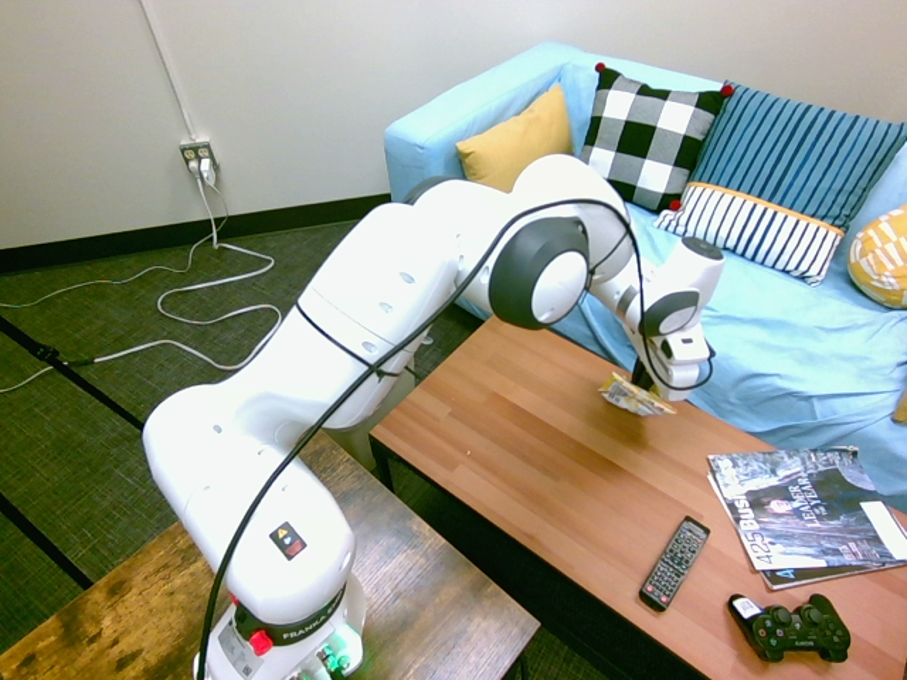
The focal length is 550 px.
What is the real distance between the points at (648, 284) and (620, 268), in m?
0.20
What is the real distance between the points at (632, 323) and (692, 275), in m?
0.11
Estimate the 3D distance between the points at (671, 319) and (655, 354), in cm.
16.5
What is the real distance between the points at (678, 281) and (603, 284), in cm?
21.3
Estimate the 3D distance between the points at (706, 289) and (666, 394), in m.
0.19
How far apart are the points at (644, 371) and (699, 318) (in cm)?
16.2
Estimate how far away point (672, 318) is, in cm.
80.2
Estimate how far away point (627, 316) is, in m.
0.83
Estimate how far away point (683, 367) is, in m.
0.89
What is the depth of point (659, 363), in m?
0.94
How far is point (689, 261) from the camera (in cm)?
80.7
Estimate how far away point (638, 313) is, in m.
0.81
